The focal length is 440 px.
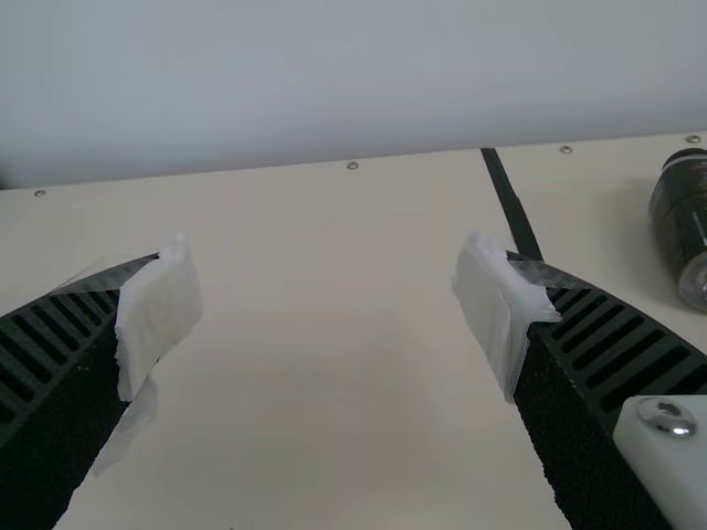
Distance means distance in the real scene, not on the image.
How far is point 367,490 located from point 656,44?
1.887 feet

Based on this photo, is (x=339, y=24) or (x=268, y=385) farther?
(x=339, y=24)

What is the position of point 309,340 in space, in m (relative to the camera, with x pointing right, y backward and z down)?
(-0.035, -0.343, 0.060)

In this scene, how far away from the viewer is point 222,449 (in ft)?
0.932

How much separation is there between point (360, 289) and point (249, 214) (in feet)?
0.592

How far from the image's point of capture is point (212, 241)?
1.500 ft

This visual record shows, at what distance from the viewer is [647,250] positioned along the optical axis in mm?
371

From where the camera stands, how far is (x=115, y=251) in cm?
46.5

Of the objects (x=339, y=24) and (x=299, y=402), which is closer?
(x=299, y=402)

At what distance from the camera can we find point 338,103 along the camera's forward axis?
56.3 centimetres

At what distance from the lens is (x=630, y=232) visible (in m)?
0.390

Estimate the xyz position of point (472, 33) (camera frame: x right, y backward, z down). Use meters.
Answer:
(0.138, -0.505, -0.271)

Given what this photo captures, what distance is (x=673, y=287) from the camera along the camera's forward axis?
0.339 metres

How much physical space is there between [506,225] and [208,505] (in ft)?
1.106

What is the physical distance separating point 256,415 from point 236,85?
1.410ft

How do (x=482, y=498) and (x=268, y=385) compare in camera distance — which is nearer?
(x=482, y=498)

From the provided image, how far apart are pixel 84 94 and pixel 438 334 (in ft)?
1.841

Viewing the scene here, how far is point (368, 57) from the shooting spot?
0.528m

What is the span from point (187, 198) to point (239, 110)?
14.1 centimetres

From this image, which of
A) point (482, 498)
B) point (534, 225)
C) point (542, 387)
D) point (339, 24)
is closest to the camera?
point (542, 387)

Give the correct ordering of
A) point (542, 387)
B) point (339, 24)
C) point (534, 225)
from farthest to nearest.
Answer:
1. point (339, 24)
2. point (534, 225)
3. point (542, 387)

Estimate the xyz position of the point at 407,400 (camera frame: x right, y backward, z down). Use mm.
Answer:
(36, -295, 92)

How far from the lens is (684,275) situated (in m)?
0.314
